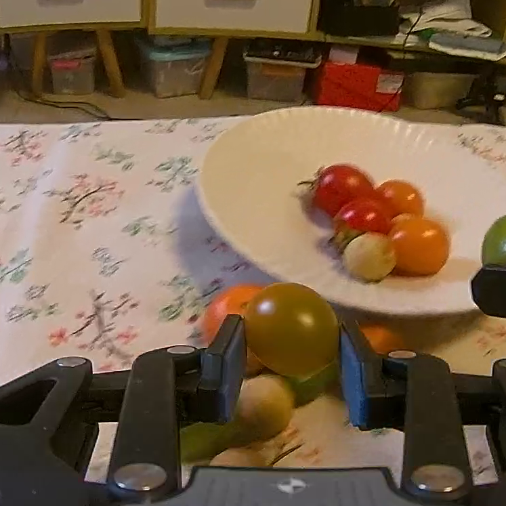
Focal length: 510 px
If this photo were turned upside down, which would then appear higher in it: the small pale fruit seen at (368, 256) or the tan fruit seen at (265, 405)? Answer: The tan fruit.
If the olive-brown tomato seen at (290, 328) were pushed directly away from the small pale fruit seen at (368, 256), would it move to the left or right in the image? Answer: Left.
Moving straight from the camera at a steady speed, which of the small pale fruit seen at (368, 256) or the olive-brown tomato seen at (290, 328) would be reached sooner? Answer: The olive-brown tomato.
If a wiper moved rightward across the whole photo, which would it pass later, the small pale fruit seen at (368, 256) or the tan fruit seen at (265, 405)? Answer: The small pale fruit.
